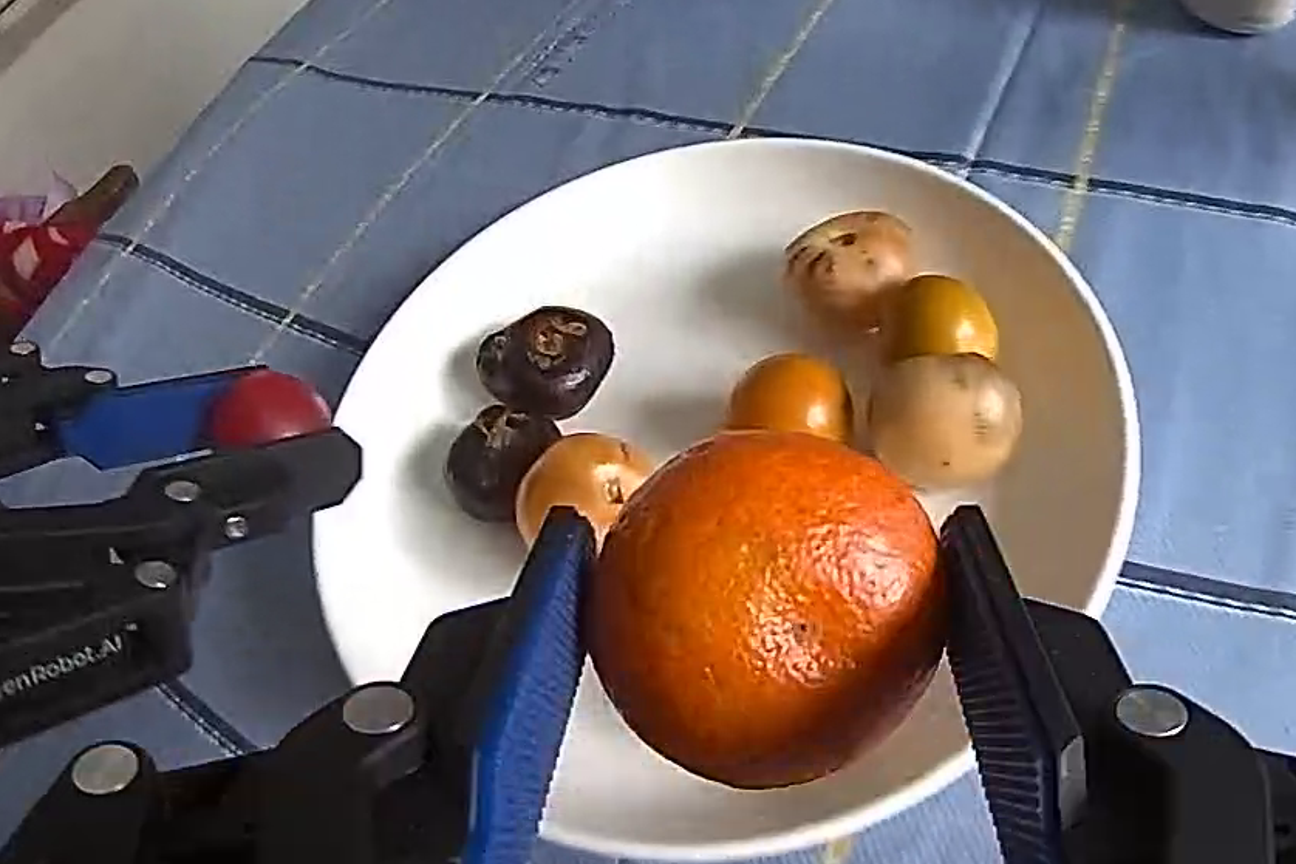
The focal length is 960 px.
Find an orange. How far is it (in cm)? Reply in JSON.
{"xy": [767, 600], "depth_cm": 10.2}
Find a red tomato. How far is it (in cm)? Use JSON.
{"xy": [262, 405], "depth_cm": 19.3}
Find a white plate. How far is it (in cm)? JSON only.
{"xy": [665, 244], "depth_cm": 36.4}
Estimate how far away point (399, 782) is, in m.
0.07
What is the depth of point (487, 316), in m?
0.35
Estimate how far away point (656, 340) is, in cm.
34.0
